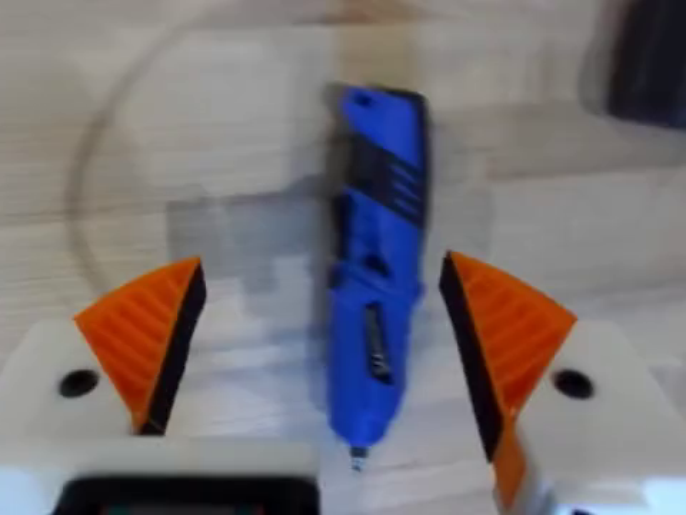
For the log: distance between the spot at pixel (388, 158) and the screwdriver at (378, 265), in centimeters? about 5.6 centimeters
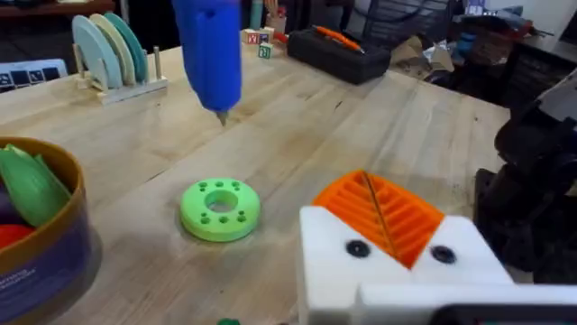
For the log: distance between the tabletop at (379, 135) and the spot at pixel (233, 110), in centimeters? about 26.9 centimeters
